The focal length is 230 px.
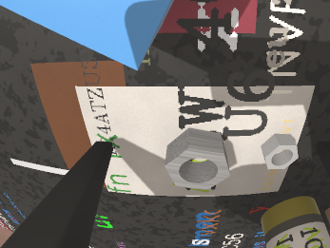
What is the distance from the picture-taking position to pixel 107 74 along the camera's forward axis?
88mm

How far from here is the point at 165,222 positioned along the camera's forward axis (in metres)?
0.154

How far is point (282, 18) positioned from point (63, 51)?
0.288 feet

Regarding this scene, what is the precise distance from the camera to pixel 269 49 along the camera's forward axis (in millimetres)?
74

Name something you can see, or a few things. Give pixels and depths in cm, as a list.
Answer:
- bottle [298, 244]: 10.5 cm
- nut [197, 148]: 8.9 cm

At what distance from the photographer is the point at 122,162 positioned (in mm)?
118

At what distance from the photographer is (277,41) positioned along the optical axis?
72 millimetres

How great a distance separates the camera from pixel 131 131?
4.10 inches

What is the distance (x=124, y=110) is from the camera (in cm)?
9.7

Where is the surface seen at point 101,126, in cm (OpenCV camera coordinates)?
(-3.0, 0.2, 10.5)

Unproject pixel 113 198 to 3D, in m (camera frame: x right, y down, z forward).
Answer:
(-0.033, 0.049, 0.141)

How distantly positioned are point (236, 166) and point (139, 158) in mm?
50

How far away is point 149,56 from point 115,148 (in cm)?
5.3

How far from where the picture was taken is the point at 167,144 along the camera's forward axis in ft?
0.349
